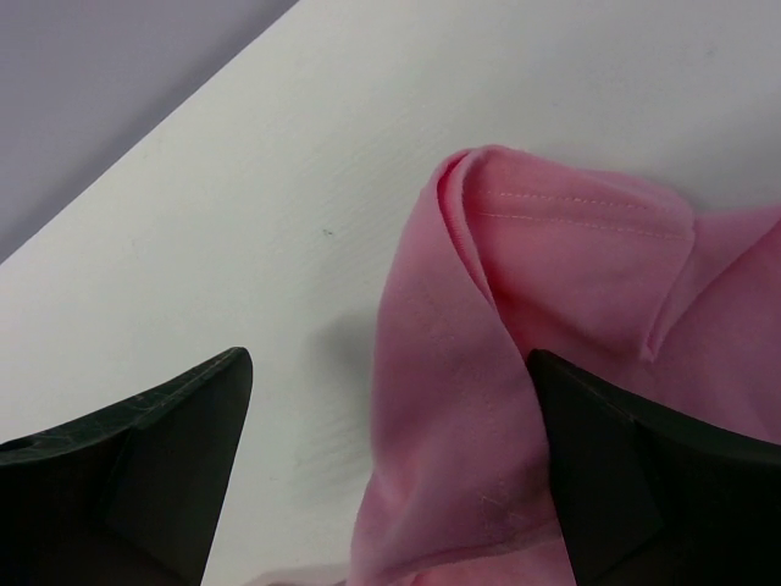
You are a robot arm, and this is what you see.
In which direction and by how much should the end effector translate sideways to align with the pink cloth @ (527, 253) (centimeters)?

4.4 right

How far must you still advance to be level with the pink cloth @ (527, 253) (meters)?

0.017

